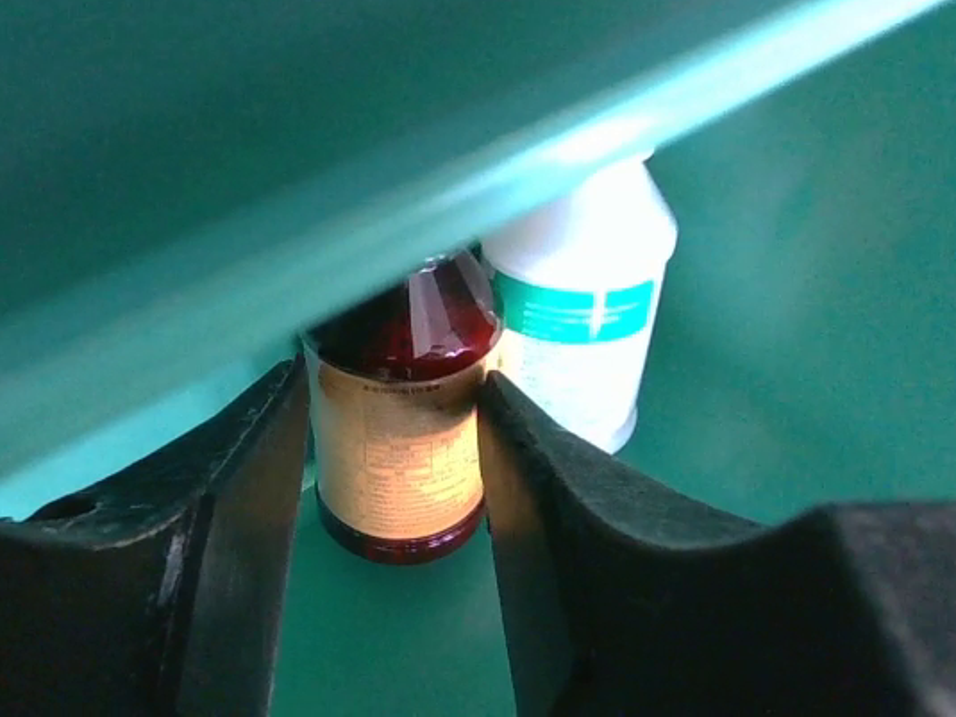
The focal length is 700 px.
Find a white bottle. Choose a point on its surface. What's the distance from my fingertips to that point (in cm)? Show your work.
Where the fingertips would meet: pixel (389, 382), depth ≈ 14.9 cm
White bottle: pixel (579, 265), depth ≈ 14.9 cm
Ahead = object depth - fingertip depth = 14.9 - 14.9 = 0.0 cm
Right of the fingertips ≈ 4.0 cm
Down from the fingertips ≈ -2.5 cm
Total distance = √(ahead² + right² + down²) = √(0.0² + 4.0² + (-2.5)²) = 4.7 cm
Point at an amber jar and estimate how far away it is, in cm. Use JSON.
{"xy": [397, 367], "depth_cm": 13.6}
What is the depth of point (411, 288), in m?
0.138
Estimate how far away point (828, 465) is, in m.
0.147
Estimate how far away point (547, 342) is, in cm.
15.7
